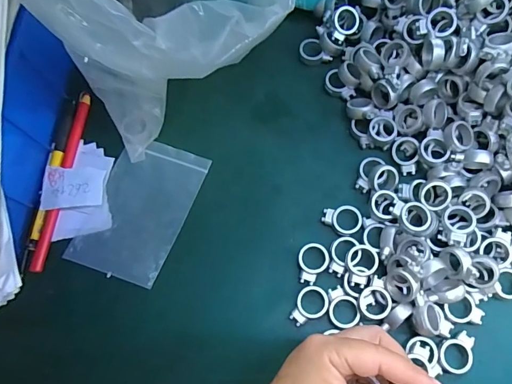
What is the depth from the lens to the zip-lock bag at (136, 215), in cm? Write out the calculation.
Edges: (170, 146), (106, 275)
Actual size parallel to the image plane ~ 12.6 cm
Size in pixels = sqrt((170 - 106)**2 + (275 - 146)**2) = 144 px
Focal length ~ 390 px
Depth = focal length * actual size / size in pixels = 390 * 12.6 / 144 = 34.1 cm
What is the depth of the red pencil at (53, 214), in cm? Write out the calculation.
Edges: (87, 93), (35, 272)
Actual size parallel to the image plane ~ 16.5 cm
Size in pixels = sqrt((87 - 35)**2 + (272 - 93)**2) = 186 px
Depth = focal length * actual size / size in pixels = 390 * 16.5 / 186 = 34.6 cm
